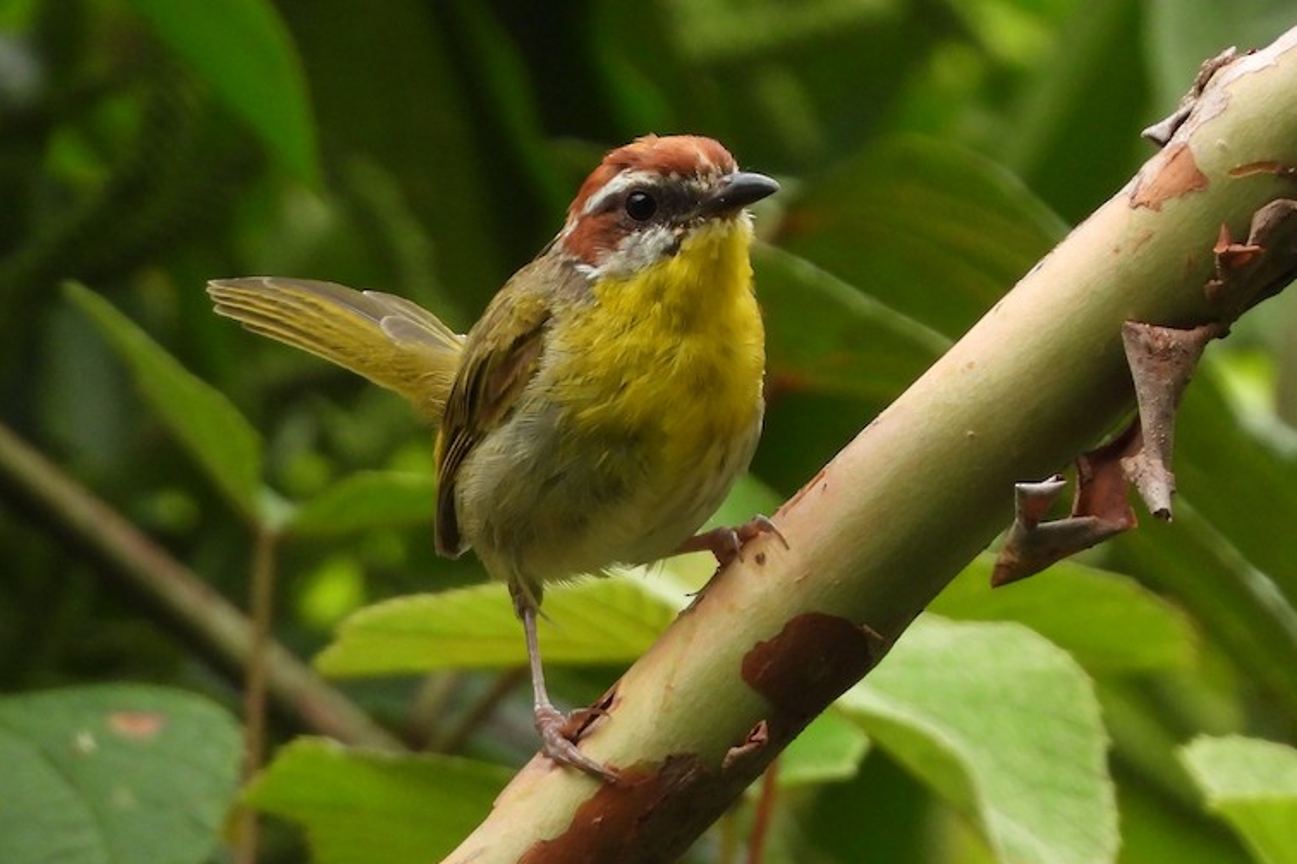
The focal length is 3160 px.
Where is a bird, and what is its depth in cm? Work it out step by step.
Position in the image: (578, 382)
Edges: (447, 553), (732, 158)
Apparent size = sqrt((732 - 447)^2 + (553 - 158)^2) = 487 px
Real size ≈ 6.9 cm
Distance from the camera = focal length * real size / apparent size = 3160 * 6.9 / 487 = 44.8 cm
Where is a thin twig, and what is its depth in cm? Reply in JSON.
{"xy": [248, 815], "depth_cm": 41.7}
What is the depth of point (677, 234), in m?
0.454
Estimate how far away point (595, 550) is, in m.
0.436
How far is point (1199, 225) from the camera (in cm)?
28.5
